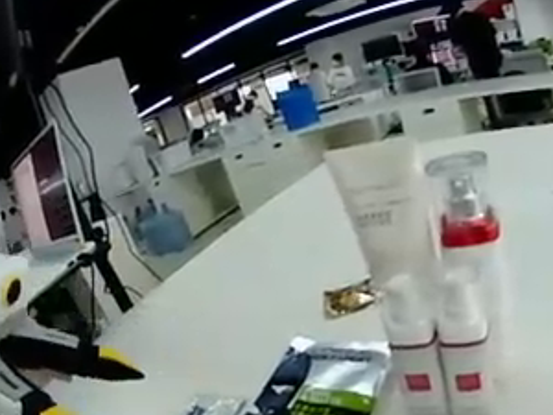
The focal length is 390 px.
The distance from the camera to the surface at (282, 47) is 223.0 inches.
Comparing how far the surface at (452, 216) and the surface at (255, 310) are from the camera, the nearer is the surface at (452, 216).
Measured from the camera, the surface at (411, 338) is 7.6 inches away.
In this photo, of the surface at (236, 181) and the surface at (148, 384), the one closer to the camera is the surface at (148, 384).
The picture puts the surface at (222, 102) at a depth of 225.3 inches.
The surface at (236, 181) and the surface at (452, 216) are 120.0 inches apart.
